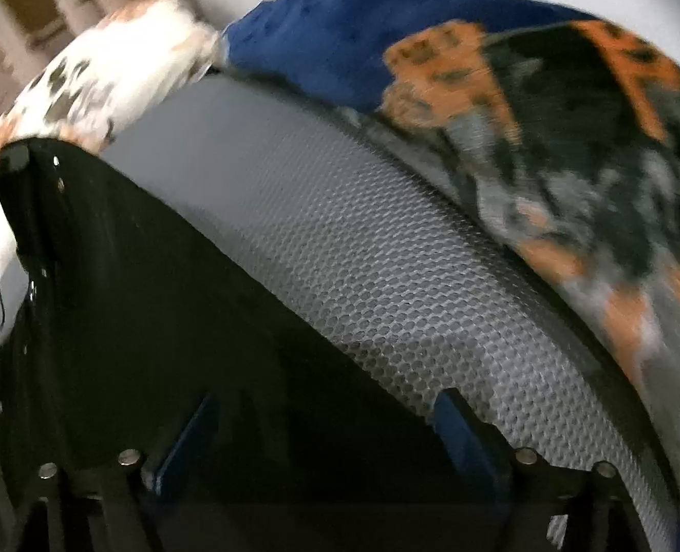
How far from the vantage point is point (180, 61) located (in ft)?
1.180

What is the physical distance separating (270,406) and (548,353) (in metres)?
0.137

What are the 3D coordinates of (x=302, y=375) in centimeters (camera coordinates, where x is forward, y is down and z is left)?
(14.3, 4.7, 1.8)

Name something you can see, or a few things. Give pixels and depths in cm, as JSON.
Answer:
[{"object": "floral pillow", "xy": [113, 76], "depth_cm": 34.1}]

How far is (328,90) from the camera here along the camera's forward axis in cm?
19.0

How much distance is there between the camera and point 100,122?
1.143 feet

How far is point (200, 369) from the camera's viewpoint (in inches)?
5.83

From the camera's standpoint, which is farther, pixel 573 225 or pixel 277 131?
pixel 277 131

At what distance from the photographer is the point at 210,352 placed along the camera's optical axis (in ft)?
0.498

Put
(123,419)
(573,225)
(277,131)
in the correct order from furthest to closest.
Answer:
(277,131), (123,419), (573,225)

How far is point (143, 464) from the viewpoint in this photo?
59mm

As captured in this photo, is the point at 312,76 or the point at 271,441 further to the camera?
the point at 312,76

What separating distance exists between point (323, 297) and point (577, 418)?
145 mm

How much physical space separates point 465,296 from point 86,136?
554 mm

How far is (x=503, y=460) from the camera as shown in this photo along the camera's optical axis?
6.6cm

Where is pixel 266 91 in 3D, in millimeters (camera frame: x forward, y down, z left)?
(290, -198, 74)

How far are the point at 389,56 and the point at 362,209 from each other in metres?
0.091

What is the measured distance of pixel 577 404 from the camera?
0.111m
